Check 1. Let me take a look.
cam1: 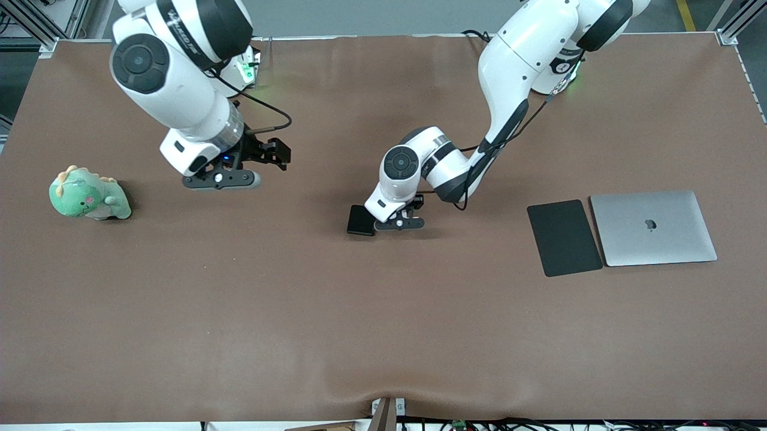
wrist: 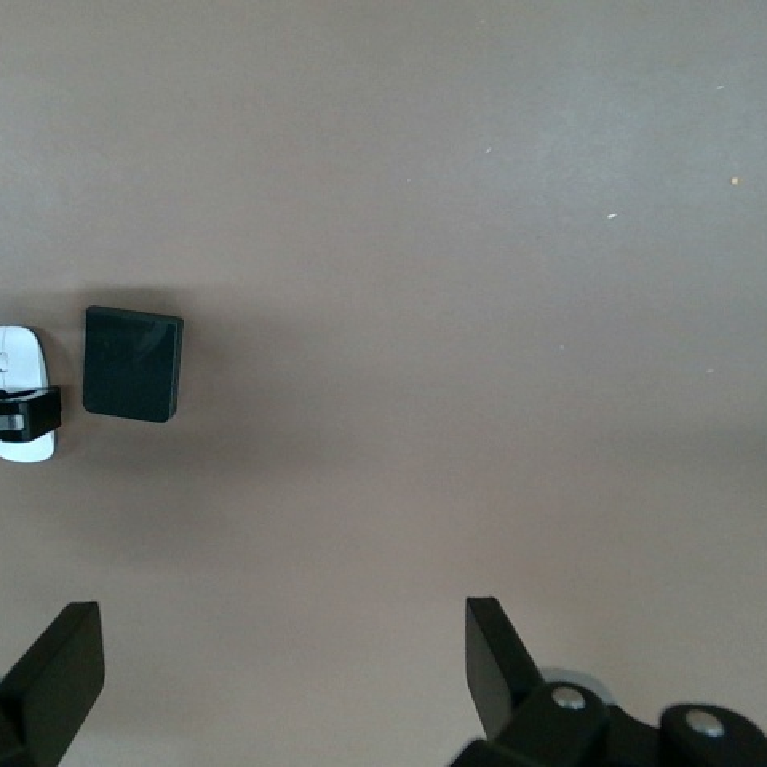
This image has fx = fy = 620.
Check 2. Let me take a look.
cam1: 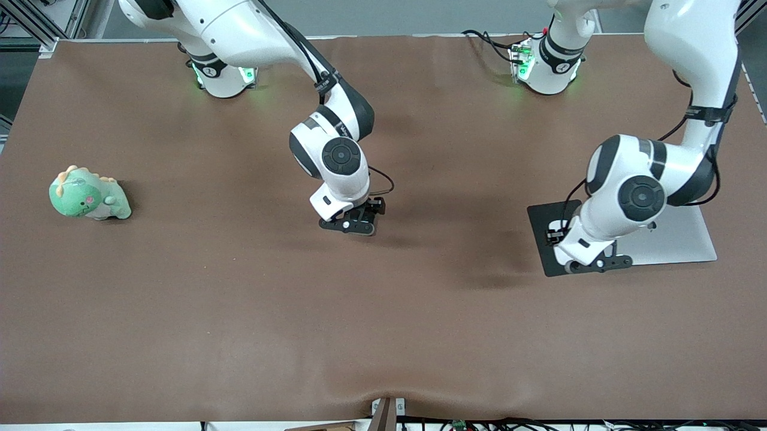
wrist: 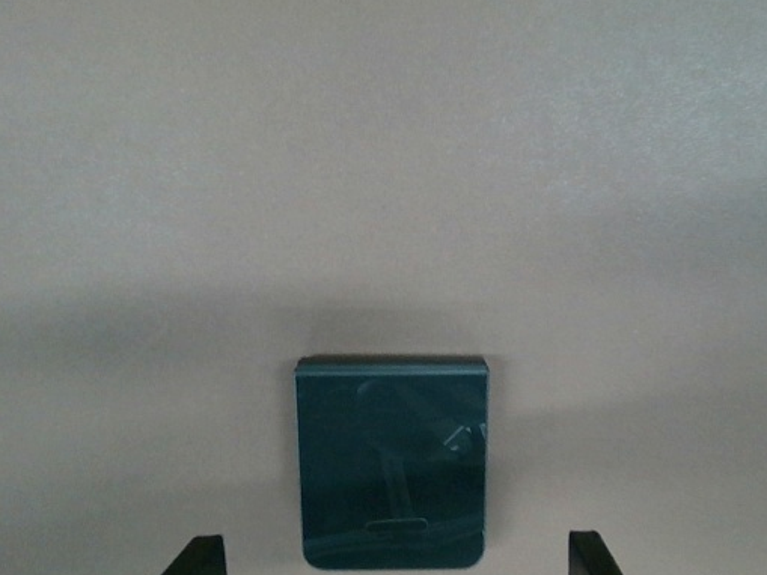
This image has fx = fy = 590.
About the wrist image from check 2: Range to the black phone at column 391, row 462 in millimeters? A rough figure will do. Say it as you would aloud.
two hundred fourteen millimetres

